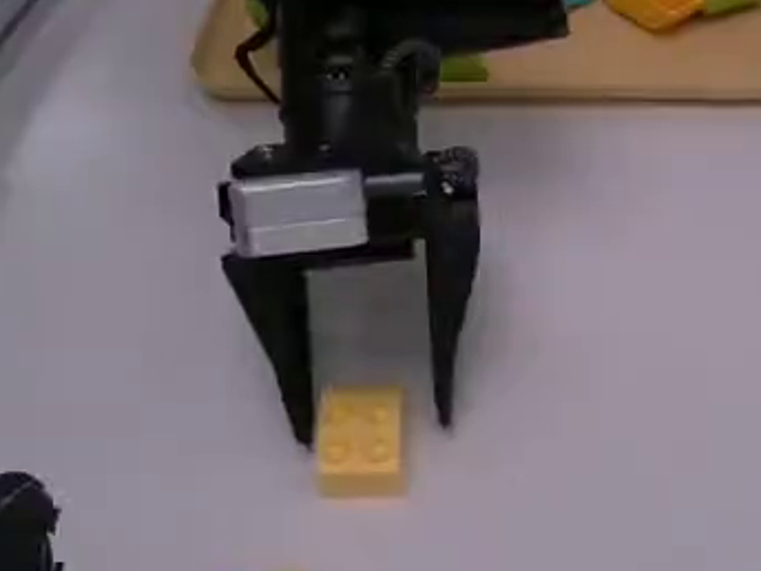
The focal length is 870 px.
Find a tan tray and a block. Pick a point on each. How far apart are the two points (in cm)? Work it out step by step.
Tan tray: at (753, 56), depth: about 53.7 cm
Block: at (359, 423), depth: about 33.5 cm
Difference in the image plane: about 28.1 cm
Depth difference = 53.7 - 33.5 = 20.2 cm
Total distance = sqrt(difference in the image plane^2 + depth difference^2) = sqrt(28.1^2 + 20.2^2) = 34.6 cm
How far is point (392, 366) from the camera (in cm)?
37.8
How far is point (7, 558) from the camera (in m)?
0.086
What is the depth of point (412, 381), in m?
0.372
